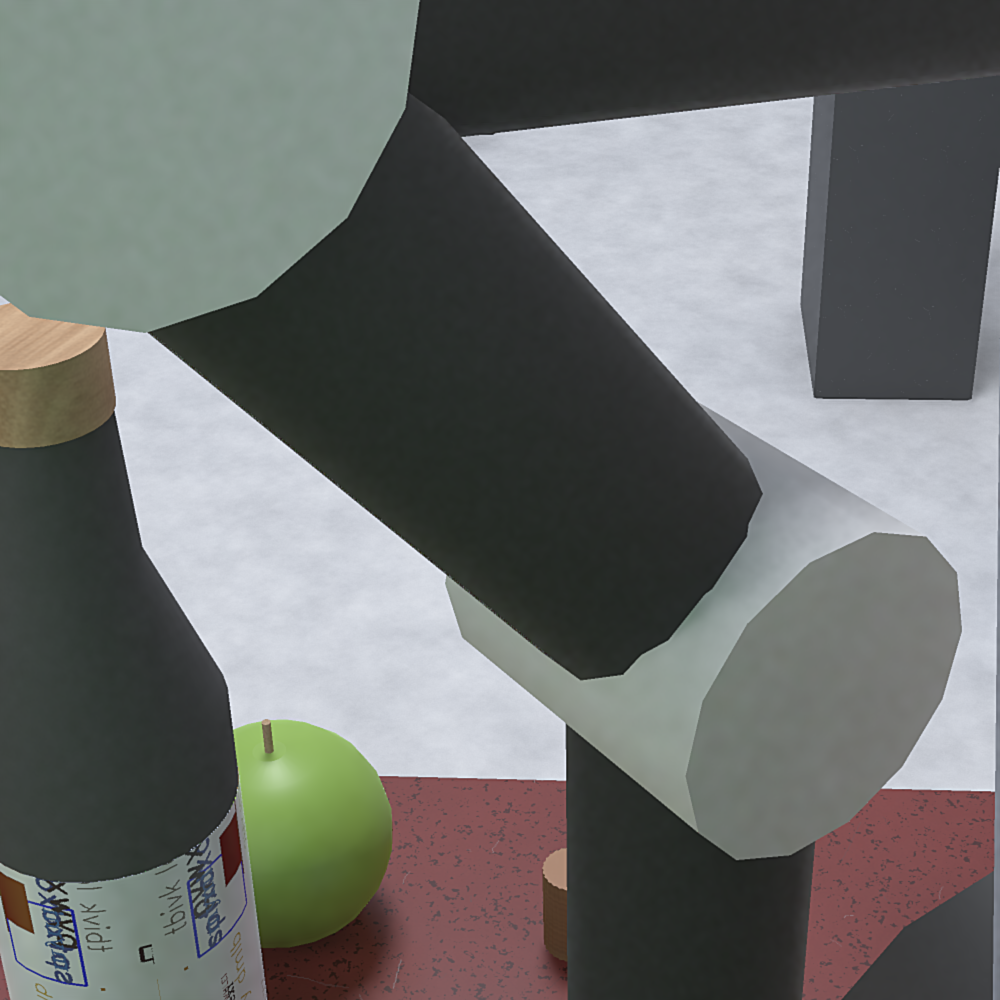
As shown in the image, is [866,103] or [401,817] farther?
[866,103]

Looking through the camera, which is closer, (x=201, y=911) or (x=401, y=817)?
(x=201, y=911)

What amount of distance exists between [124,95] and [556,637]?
0.476 feet

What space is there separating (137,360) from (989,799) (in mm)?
1762

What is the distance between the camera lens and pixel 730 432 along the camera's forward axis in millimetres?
366

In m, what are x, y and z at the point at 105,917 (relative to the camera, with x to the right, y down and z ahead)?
(-0.085, 0.090, 0.419)

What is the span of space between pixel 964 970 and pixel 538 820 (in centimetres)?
35.6

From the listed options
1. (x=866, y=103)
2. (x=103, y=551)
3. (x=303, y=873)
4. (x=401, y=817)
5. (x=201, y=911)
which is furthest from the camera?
(x=866, y=103)

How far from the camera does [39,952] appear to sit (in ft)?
1.406

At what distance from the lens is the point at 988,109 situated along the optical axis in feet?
6.369

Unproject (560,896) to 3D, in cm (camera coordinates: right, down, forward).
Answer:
(1.7, 10.9, 53.5)

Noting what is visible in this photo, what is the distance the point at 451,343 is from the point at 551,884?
11.64 inches

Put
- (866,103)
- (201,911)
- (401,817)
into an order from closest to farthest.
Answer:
(201,911) → (401,817) → (866,103)

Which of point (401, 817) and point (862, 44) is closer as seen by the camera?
point (862, 44)

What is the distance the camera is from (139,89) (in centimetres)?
21.3

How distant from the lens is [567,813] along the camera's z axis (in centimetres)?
39.0

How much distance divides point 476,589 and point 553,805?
0.296 metres

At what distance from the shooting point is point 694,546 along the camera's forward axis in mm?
321

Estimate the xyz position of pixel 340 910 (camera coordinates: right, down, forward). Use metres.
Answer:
(-0.044, 0.113, 0.533)

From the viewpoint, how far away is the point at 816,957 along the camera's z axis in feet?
1.793

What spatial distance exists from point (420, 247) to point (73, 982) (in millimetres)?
236

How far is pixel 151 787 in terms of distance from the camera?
0.406m

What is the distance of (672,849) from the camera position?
36.9 centimetres
